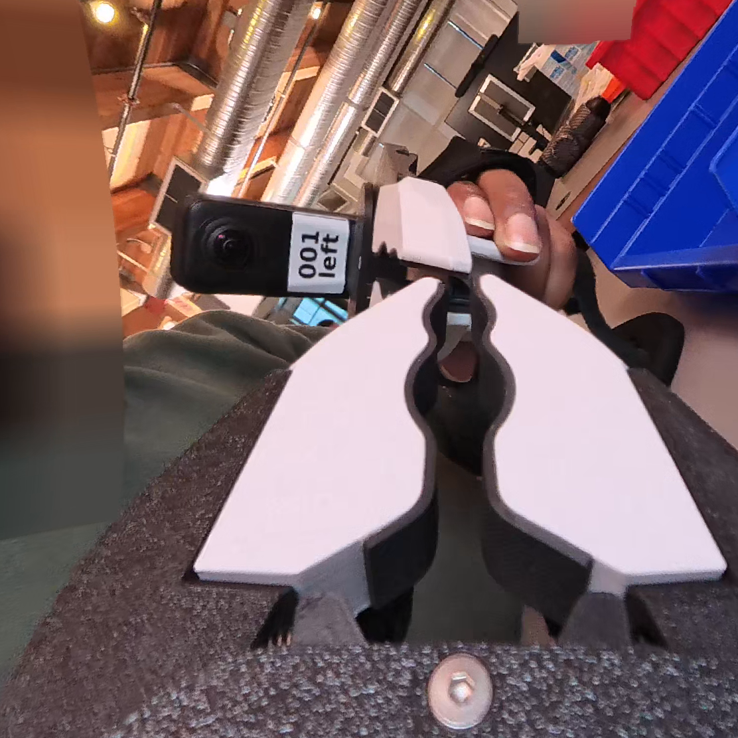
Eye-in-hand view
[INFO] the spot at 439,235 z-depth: 5.8 in.
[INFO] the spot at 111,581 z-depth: 2.8 in.
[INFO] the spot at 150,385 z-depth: 15.9 in.
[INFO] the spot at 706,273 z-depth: 10.8 in.
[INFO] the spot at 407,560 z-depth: 3.0 in.
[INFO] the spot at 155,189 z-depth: 191.0 in.
